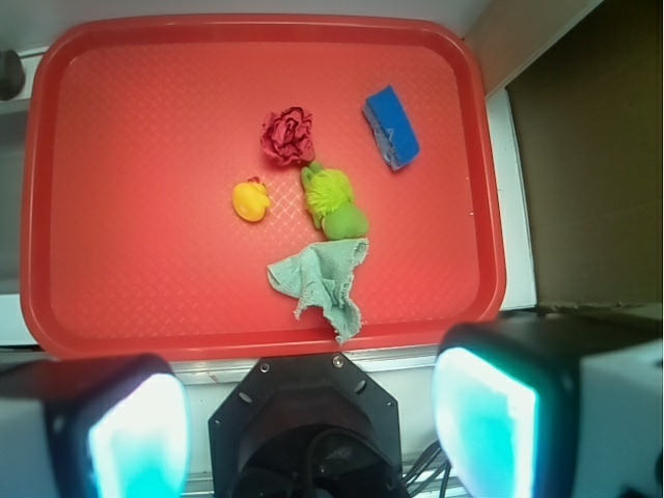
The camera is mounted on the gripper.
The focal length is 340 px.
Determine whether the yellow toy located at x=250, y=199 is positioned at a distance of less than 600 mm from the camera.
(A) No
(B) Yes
B

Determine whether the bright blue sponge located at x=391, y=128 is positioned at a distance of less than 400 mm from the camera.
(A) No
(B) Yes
B

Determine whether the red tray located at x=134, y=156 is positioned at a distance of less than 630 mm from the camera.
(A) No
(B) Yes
B

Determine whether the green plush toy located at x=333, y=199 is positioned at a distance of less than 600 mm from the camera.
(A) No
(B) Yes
B

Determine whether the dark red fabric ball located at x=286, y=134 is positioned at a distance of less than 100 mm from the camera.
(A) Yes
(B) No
B

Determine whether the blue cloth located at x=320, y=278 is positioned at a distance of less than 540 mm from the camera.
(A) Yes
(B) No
A

